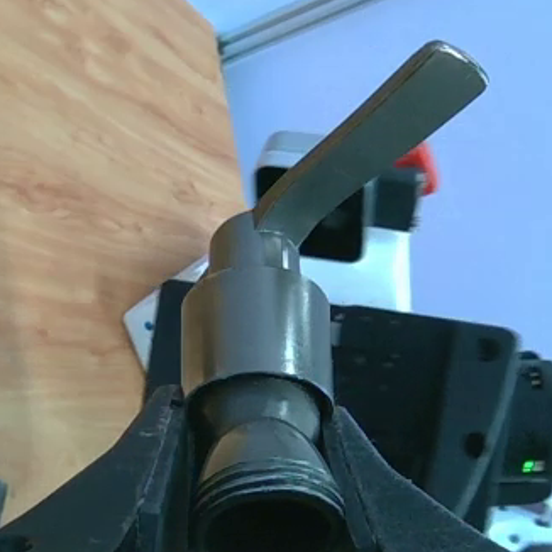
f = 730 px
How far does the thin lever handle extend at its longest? approx. 5.0 centimetres
